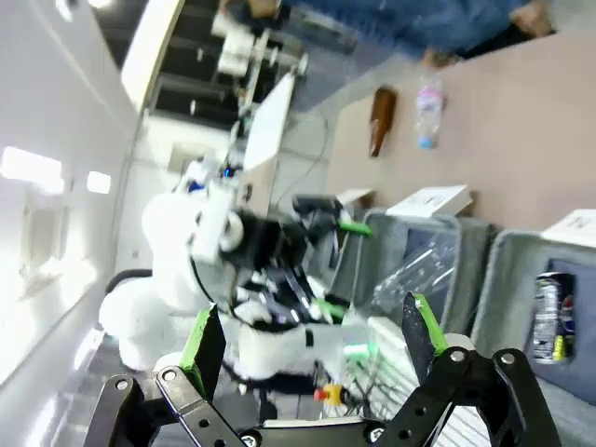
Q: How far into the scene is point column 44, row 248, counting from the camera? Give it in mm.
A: 2325 mm
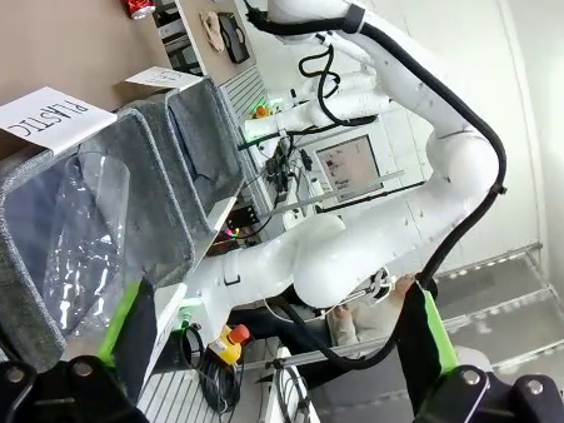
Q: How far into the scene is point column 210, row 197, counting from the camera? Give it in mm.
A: 854 mm
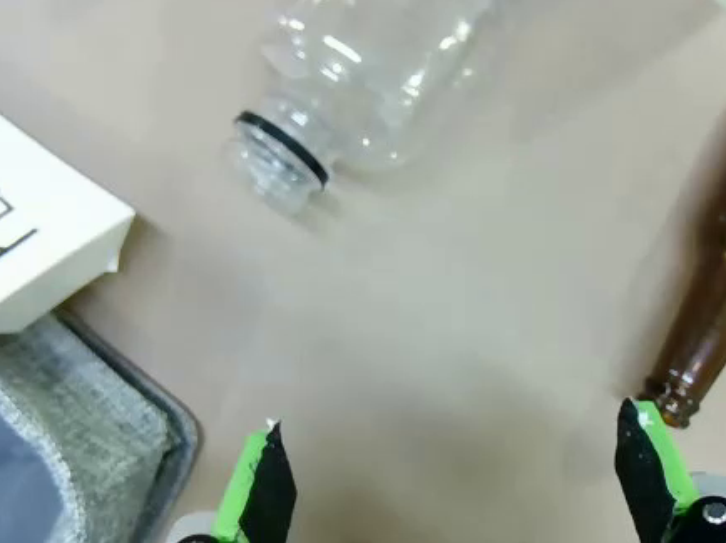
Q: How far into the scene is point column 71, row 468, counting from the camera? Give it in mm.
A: 150 mm
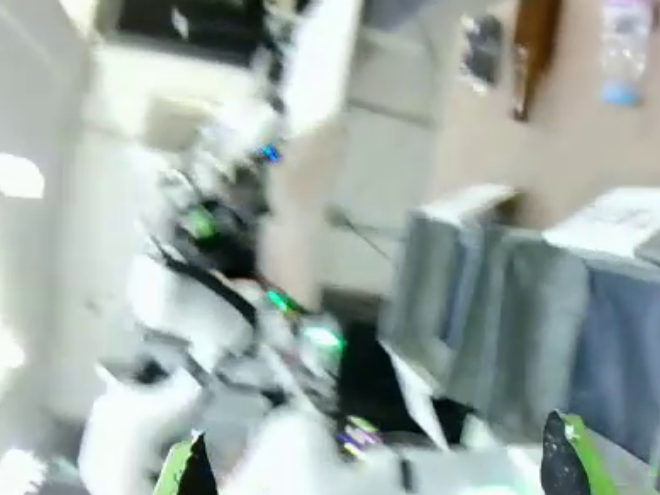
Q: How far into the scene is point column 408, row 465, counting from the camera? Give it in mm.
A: 925 mm
